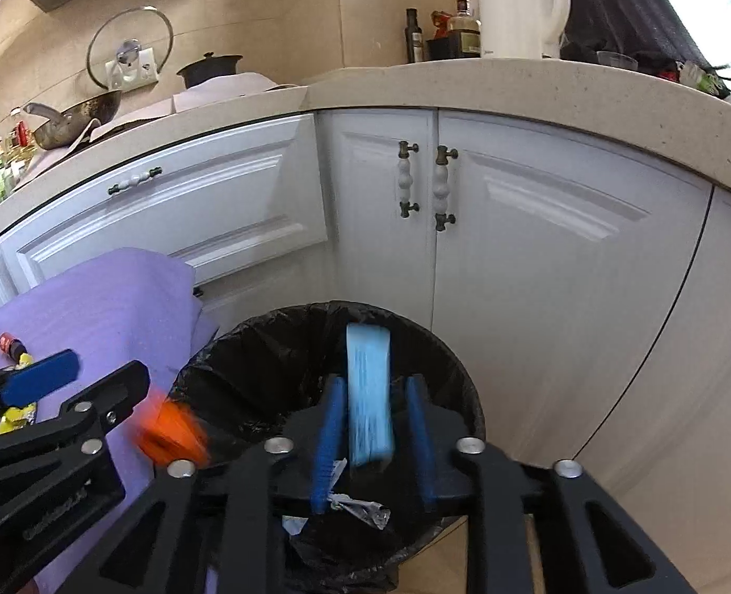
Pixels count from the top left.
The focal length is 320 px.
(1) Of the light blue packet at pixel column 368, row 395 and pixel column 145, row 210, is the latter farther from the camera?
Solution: Yes.
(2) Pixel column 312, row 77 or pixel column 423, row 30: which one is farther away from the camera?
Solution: That's pixel column 312, row 77.
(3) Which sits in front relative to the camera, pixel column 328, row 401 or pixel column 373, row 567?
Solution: It looks like pixel column 328, row 401 is nearer.
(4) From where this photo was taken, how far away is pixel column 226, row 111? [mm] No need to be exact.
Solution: Around 542 millimeters.
